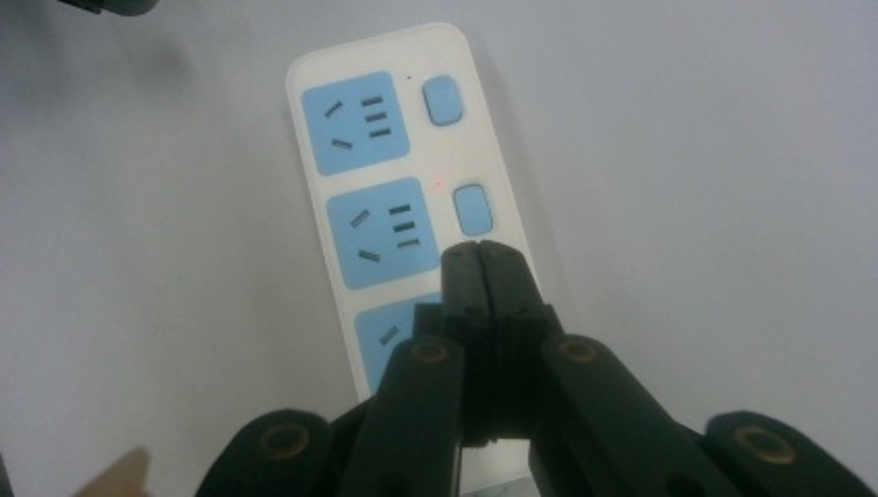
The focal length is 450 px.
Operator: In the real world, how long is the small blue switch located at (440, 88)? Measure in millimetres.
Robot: 18
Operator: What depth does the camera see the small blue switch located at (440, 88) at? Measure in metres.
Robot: 0.165
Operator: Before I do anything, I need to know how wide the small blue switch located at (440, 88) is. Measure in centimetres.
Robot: 1.2
